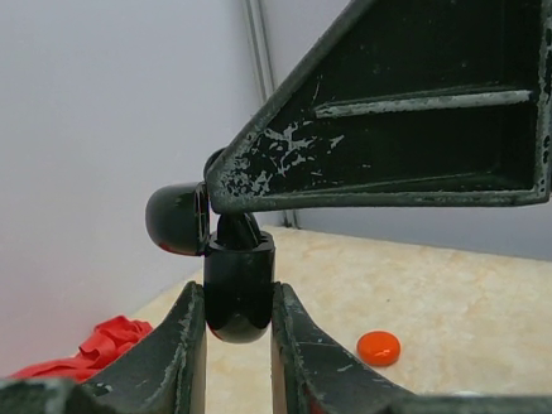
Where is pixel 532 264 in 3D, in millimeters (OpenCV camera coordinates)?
(357, 81, 711)

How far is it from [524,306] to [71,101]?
0.639 m

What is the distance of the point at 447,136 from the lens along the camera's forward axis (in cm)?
12.1

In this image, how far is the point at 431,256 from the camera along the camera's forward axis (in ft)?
2.544

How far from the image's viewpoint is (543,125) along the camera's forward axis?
0.106 m

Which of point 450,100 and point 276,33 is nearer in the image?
point 450,100

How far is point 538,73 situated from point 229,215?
0.078 m

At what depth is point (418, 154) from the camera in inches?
4.84

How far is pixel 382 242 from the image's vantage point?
0.850 meters

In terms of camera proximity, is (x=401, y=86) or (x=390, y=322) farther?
(x=390, y=322)

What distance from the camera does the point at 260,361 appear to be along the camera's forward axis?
60.1 centimetres

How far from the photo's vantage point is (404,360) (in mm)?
563

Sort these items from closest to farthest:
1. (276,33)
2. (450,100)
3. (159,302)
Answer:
1. (450,100)
2. (159,302)
3. (276,33)

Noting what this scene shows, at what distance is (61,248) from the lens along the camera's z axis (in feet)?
2.153

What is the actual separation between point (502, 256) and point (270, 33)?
21.53 inches

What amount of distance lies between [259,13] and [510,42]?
33.65 inches

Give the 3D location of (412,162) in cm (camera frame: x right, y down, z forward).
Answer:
(3.3, -1.1, 12.4)

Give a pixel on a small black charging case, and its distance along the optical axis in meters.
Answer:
[241, 287], 0.132 meters
